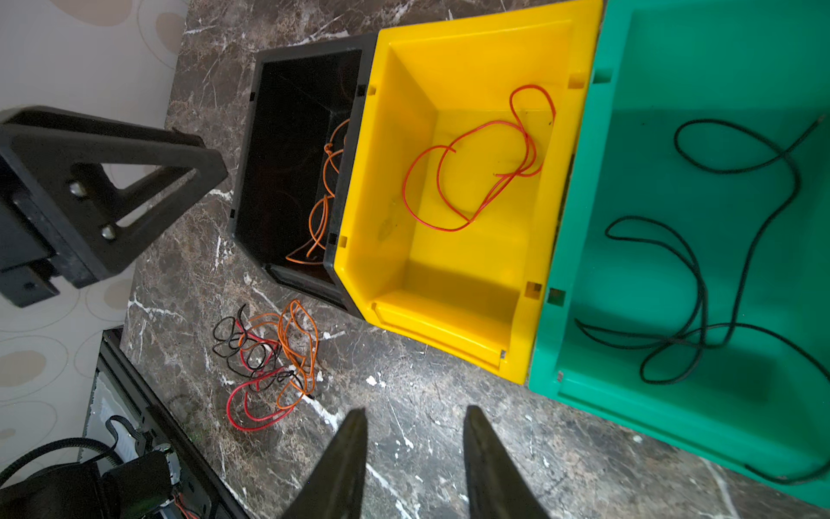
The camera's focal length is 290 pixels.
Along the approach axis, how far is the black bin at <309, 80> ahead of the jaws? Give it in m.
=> 0.214 metres
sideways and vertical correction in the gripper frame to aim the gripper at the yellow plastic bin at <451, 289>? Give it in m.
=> Right: 0.031 metres, then down: 0.035 metres
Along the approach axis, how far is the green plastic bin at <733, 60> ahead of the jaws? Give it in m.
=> 0.087 metres
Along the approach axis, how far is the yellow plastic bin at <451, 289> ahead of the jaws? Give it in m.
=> 0.130 metres
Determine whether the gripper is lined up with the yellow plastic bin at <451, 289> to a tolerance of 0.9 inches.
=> No
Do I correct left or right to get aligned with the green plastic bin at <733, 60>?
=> Right
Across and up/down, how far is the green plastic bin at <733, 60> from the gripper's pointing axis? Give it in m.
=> Right: 0.142 metres, then up: 0.103 metres
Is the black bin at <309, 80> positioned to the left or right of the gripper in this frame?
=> Left
